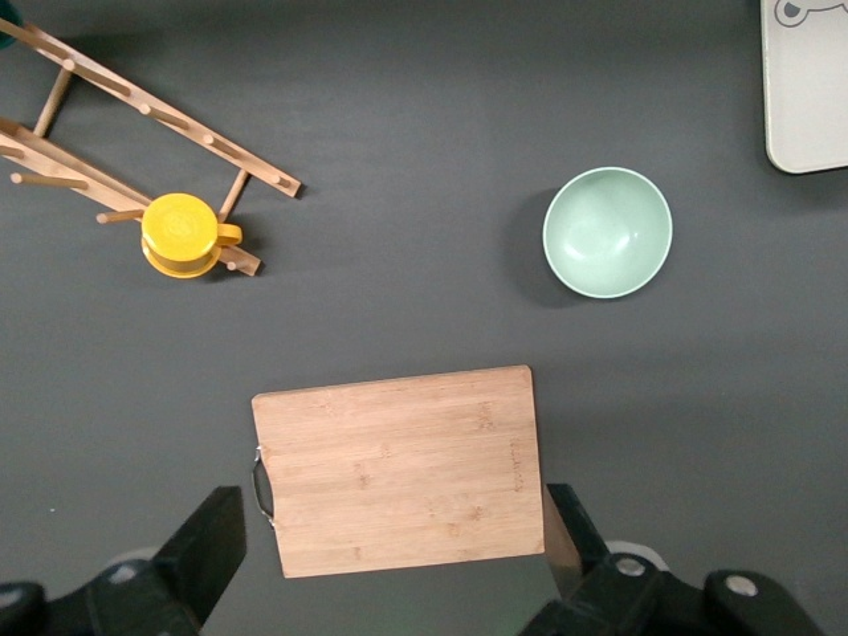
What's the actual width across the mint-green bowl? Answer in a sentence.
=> The mint-green bowl has a width of 135 millimetres.
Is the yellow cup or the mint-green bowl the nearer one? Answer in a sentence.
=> Of the yellow cup and the mint-green bowl, nearest the camera position is the yellow cup.
